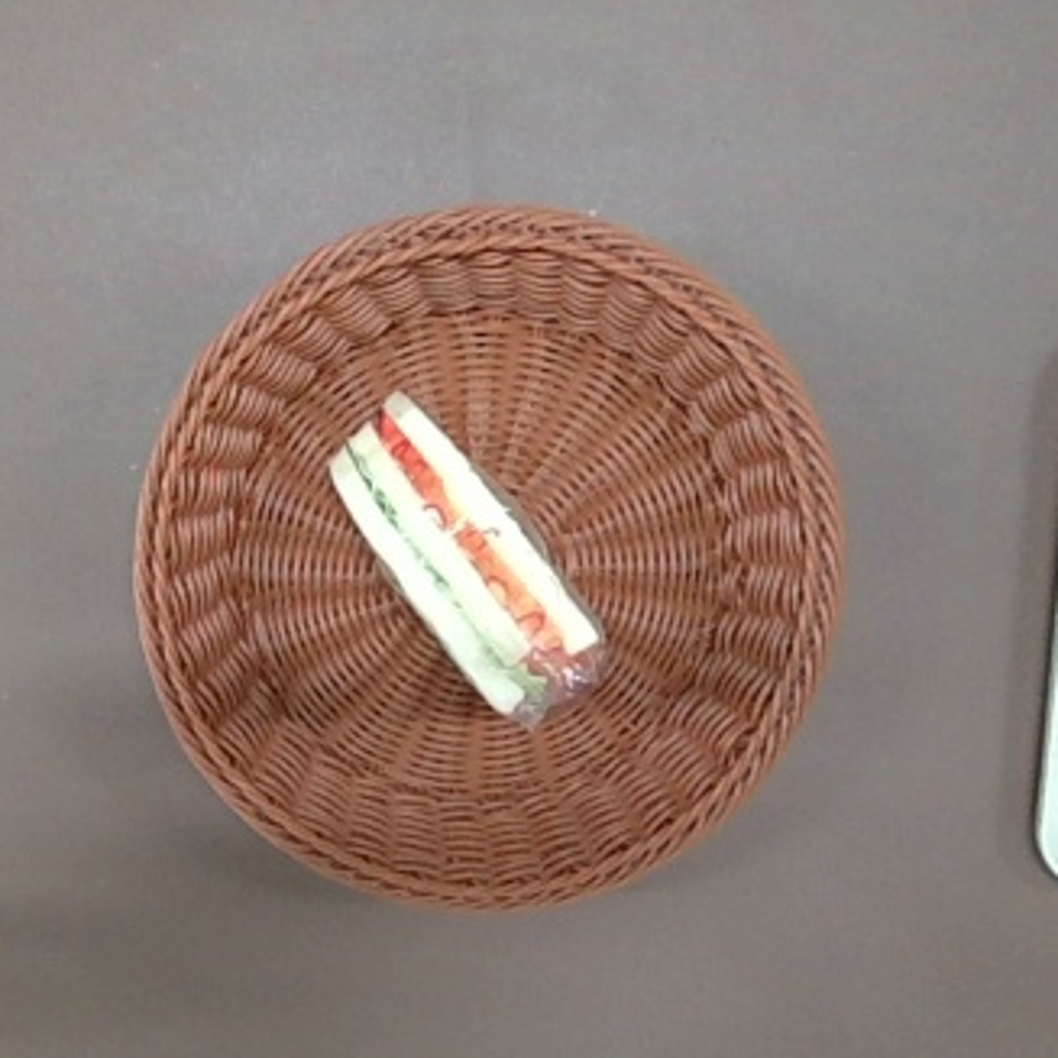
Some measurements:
Teleop here, how wide is the sandwich so I can set the jaws (millimetres)? Tell me briefly.
Answer: The width of the sandwich is 53 mm.
Tell me how wide the round reddish-brown basket is. Use millimetres. Tell me briefly.
Answer: Width-wise, the round reddish-brown basket comes in at 291 mm.
What distance is there between the sandwich at (457,554) and the round reddish-brown basket at (710,486) (millimetres)? Use a full sentence.
Answer: The actual distance between the sandwich and the round reddish-brown basket is close to 138 mm.
